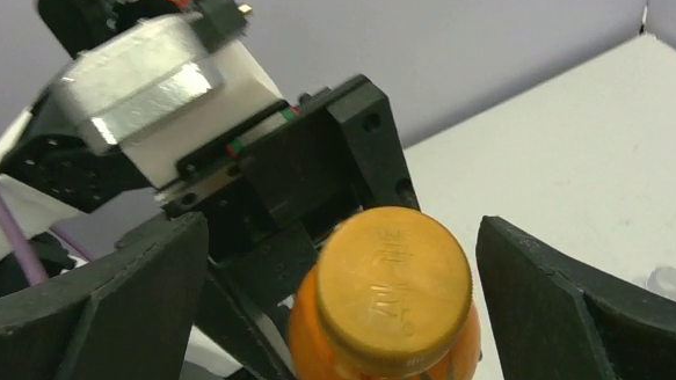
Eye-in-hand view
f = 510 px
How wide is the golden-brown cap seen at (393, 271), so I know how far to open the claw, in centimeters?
3.7 centimeters
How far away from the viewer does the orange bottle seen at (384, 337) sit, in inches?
4.3 inches
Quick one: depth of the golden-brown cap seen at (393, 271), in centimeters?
12.0 centimeters
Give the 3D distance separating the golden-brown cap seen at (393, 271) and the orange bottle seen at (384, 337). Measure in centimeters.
1.6 centimeters
